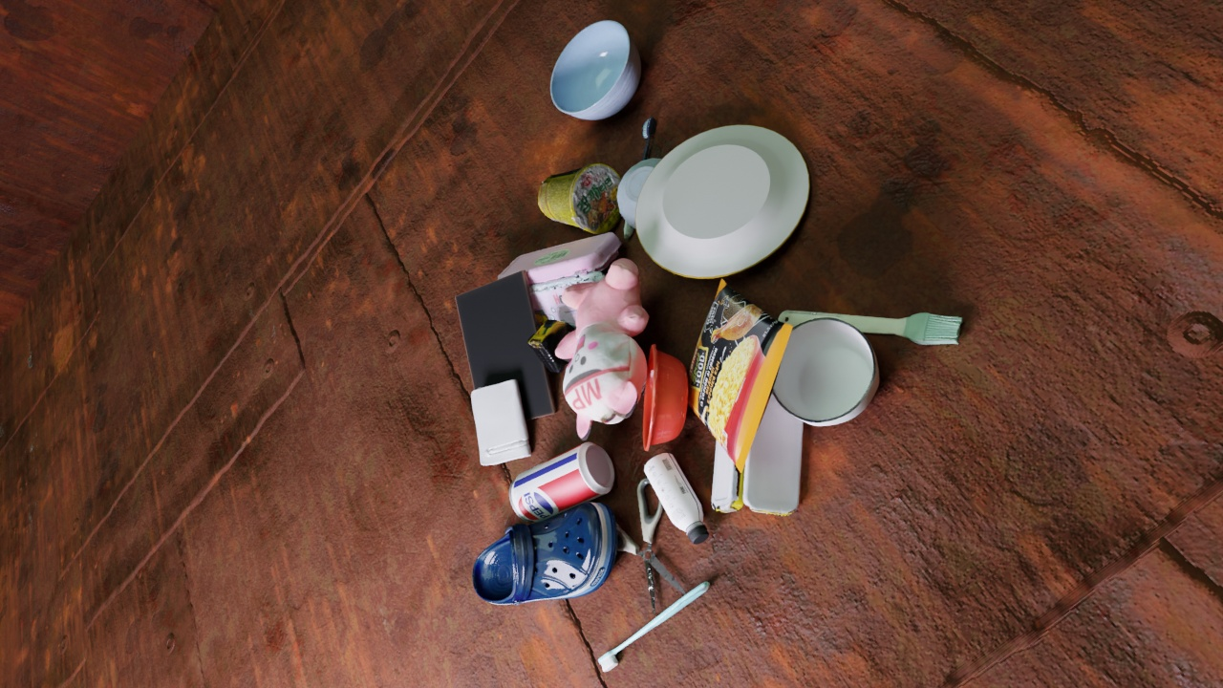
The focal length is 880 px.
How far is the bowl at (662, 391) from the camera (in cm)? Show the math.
Edges: (655, 345), (648, 450)
True span ~ 12.9 cm
Apparent span = sqrt((655 - 648)**2 + (450 - 345)**2) = 105 px
Depth = focal length * true span / apparent span = 880 * 12.9 / 105 = 108.1 cm
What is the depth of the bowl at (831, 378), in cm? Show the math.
Edges: (825, 318), (825, 426)
True span ~ 11.7 cm
Apparent span = 426 - 318 = 108 px
Depth = focal length * true span / apparent span = 880 * 11.7 / 108 = 95.3 cm
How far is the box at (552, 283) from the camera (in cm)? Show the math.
Edges: (609, 232), (551, 319)
True span ~ 15.2 cm
Apparent span = sqrt((609 - 551)**2 + (319 - 232)**2) = 105 px
Depth = focal length * true span / apparent span = 880 * 15.2 / 105 = 127.4 cm
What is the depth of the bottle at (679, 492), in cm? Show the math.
Edges: (654, 455), (703, 541)
True span ~ 11.8 cm
Apparent span = sqrt((703 - 654)**2 + (541 - 455)**2) = 99 px
Depth = focal length * true span / apparent span = 880 * 11.8 / 99 = 104.9 cm
